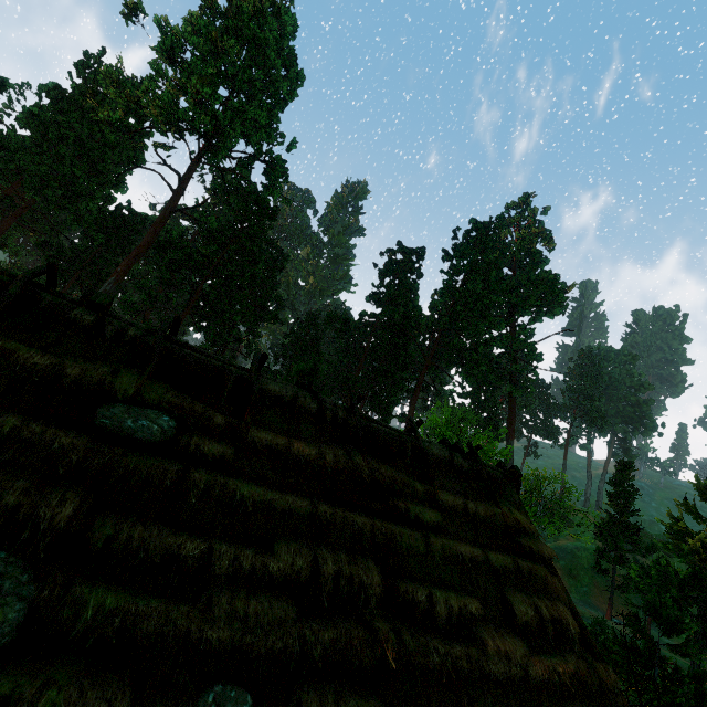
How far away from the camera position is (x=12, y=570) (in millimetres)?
3049

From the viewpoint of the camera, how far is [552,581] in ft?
22.9

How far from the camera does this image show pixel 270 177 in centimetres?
3750

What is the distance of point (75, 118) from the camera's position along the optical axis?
37.5 m

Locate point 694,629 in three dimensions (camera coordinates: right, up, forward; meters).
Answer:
(9.45, -7.64, 9.80)

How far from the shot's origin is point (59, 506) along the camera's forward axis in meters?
3.59

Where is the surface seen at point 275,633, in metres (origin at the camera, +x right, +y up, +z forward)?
(-0.84, -3.03, 3.82)

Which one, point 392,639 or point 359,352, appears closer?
point 392,639

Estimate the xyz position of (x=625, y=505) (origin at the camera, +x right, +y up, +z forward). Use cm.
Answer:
(2997, -1672, 3891)

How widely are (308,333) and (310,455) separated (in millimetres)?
42265

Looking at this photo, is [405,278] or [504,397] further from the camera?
[504,397]

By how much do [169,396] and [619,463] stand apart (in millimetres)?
49438

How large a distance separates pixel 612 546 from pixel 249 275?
157 feet

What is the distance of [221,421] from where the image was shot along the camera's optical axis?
5.53 meters

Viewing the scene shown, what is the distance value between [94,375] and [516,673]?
7.36 metres

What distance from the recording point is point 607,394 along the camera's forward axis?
73.8 meters

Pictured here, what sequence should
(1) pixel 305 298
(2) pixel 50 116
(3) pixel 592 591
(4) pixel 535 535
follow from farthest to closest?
1. (1) pixel 305 298
2. (3) pixel 592 591
3. (2) pixel 50 116
4. (4) pixel 535 535

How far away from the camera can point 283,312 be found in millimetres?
72062

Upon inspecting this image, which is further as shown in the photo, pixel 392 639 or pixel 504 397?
pixel 504 397

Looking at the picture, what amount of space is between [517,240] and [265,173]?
142ft

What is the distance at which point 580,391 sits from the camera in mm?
67688

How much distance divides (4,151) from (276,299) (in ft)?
95.9

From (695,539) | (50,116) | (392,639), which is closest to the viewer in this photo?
(392,639)
